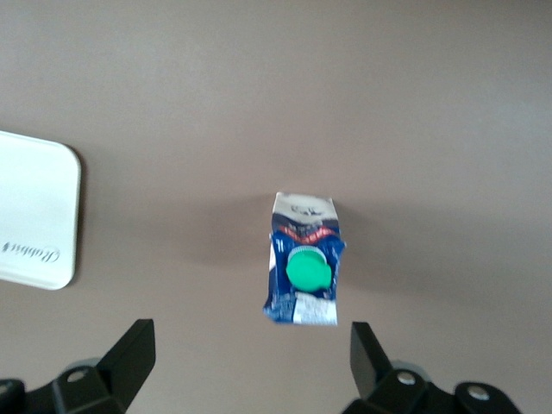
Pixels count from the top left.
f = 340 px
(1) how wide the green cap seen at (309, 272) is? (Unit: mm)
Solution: 35 millimeters
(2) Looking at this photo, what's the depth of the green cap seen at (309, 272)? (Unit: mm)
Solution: 265 millimeters
